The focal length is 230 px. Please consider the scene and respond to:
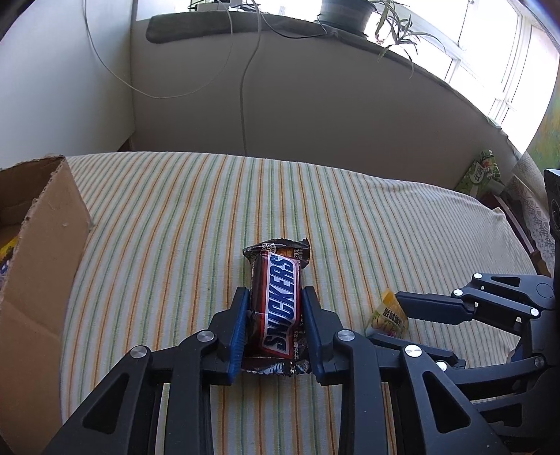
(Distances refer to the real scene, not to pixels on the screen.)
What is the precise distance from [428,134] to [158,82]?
76.9 cm

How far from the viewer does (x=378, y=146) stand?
57.7 cm

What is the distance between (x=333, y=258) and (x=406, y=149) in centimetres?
62.1

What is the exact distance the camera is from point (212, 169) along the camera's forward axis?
0.195 meters

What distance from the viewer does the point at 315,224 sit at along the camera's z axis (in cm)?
17.5

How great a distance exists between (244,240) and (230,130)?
1.492 ft

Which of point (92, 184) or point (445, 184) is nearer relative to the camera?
point (92, 184)

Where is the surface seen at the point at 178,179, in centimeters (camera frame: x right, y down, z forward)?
(-8.8, -4.2, 17.9)

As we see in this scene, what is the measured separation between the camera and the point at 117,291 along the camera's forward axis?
0.107m

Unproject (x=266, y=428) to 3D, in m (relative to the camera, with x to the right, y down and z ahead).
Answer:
(-0.006, 0.098, 0.077)

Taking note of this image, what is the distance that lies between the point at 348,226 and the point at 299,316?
4.04 inches

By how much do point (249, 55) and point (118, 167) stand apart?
0.390 m

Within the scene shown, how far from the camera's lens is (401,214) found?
20.9 centimetres

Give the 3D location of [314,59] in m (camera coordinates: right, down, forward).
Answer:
(0.078, -0.379, 0.399)

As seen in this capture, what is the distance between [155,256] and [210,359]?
0.088 metres

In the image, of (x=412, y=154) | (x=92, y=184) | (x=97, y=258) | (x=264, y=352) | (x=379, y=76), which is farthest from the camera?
(x=412, y=154)

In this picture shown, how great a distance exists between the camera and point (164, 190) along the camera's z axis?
170 millimetres

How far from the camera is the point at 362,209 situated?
20.0cm

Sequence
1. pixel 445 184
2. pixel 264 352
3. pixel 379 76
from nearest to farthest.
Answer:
pixel 264 352 → pixel 379 76 → pixel 445 184

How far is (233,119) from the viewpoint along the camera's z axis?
0.496 metres

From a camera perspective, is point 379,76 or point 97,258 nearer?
point 97,258

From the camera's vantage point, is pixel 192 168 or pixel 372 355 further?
pixel 192 168

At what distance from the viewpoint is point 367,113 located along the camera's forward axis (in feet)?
1.657
